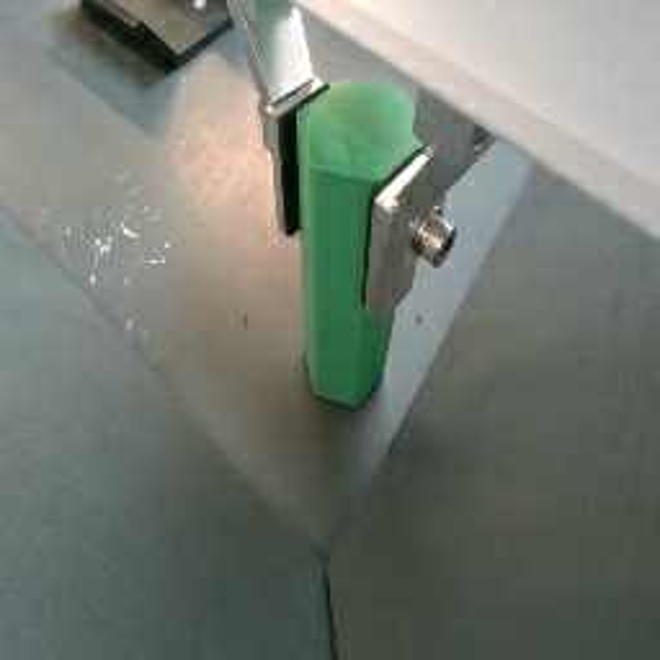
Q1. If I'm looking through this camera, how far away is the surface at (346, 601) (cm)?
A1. Around 13.9 cm

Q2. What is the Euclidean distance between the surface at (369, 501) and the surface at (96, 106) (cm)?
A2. Around 27.3 cm

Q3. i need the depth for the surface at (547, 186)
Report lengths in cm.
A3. Around 23.3 cm

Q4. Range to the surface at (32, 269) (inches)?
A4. Around 7.7 in

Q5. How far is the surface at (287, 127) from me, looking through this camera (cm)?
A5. Around 12.7 cm

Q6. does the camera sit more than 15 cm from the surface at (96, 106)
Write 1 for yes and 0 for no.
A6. 1

